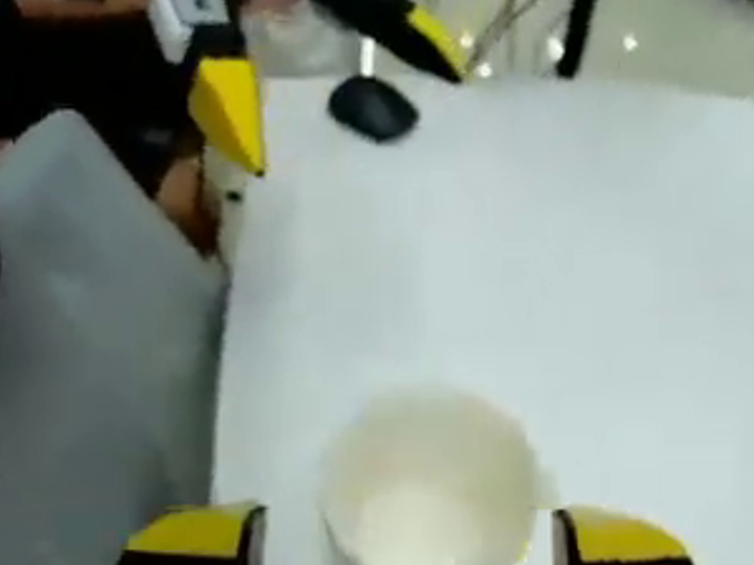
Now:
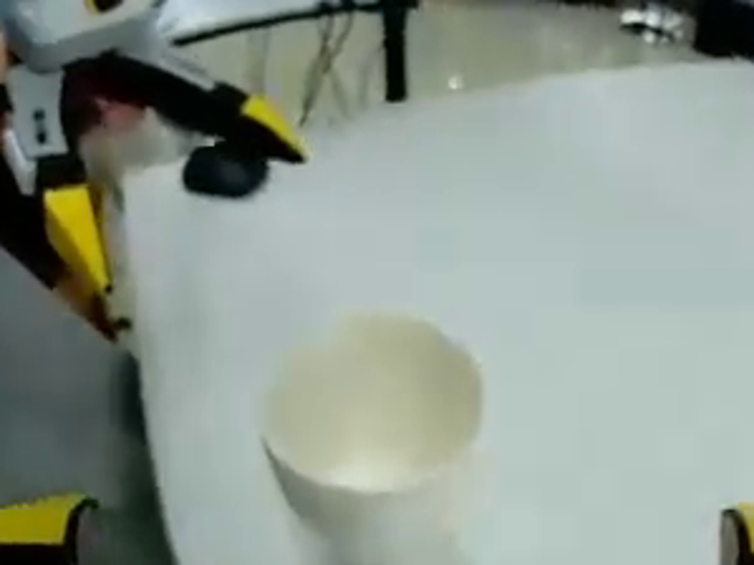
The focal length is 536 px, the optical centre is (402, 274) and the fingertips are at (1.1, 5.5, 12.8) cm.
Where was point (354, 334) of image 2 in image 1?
[431, 414]
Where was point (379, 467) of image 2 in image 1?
[421, 563]
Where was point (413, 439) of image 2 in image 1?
[460, 546]
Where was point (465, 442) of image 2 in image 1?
[504, 563]
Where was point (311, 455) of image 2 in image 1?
[363, 530]
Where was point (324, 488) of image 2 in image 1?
out of view
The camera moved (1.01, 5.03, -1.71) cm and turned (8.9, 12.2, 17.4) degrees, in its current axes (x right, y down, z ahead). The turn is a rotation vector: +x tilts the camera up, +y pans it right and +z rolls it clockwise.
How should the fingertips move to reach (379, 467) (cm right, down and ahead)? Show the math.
Same point in image 1: (421, 563)
Lens distortion: too large to triangulate
Depth by eye ≈ 15.8 cm
Right of the camera ≈ -0.7 cm
Down from the camera ≈ 6.0 cm
Offset = (right, down, depth) − fingertips = (-0.7, 6.0, 15.8) − (1.1, 5.5, 12.8) = (-1.8, 0.5, 3.0) cm
Would the fingertips close on that exact spot? no
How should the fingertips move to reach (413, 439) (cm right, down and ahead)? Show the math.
Same point in image 1: (460, 546)
Lens distortion: too large to triangulate
Depth by eye ≈ 16.6 cm
Right of the camera ≈ 0.3 cm
Down from the camera ≈ 5.3 cm
Offset = (right, down, depth) − fingertips = (0.3, 5.3, 16.6) − (1.1, 5.5, 12.8) = (-0.8, -0.2, 3.8) cm
Would the fingertips close on that exact spot? no
